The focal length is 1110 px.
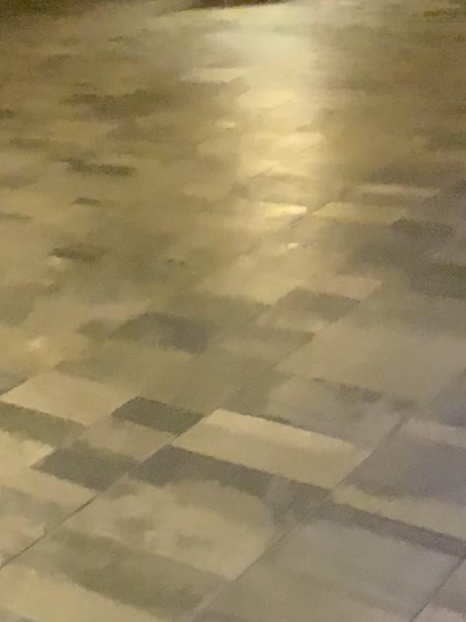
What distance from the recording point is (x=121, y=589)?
272cm

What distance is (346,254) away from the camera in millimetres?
4596

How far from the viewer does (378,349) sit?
12.4ft

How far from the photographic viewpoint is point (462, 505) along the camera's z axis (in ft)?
9.37

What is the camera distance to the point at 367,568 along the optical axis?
267 cm

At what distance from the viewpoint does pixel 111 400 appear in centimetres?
366
